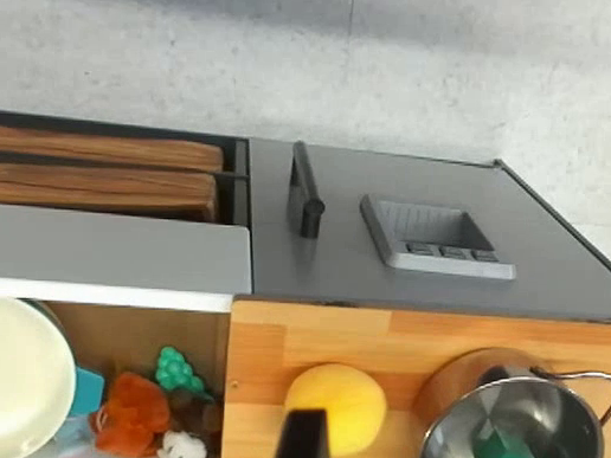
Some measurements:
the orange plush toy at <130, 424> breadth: 4.8 centimetres.
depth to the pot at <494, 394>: 62.8 centimetres.
